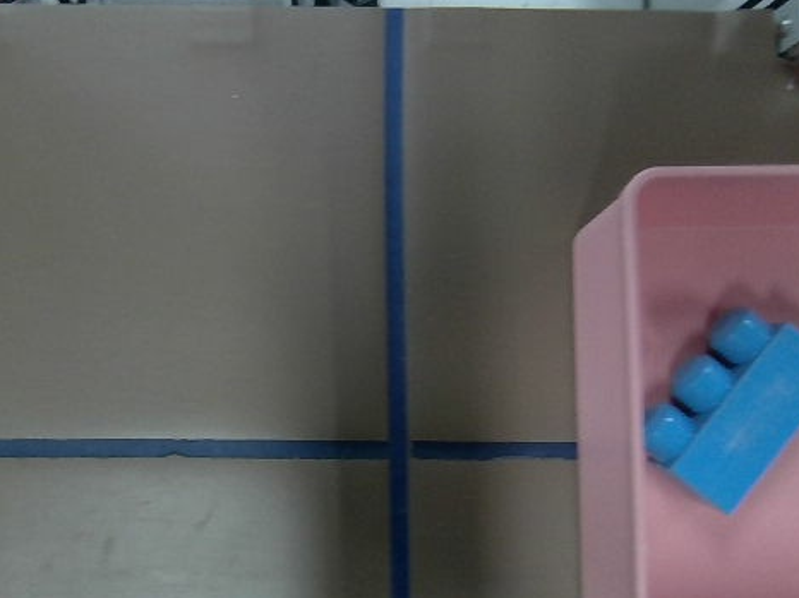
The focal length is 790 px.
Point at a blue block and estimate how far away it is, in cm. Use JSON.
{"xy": [714, 446], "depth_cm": 41.3}
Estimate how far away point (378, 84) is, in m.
0.430
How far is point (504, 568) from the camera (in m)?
0.439
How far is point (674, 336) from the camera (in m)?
0.432
